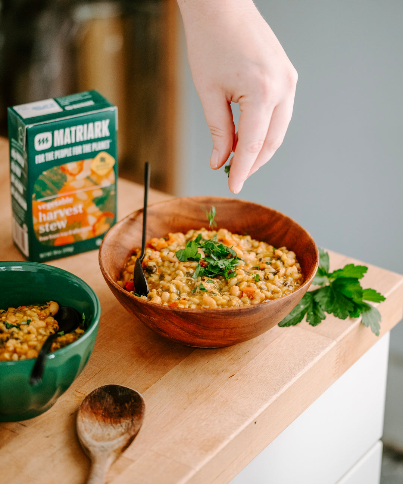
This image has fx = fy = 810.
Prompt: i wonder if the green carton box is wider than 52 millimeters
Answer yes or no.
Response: yes

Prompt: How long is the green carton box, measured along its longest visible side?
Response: 154 millimeters

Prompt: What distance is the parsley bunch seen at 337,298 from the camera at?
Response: 733 millimeters

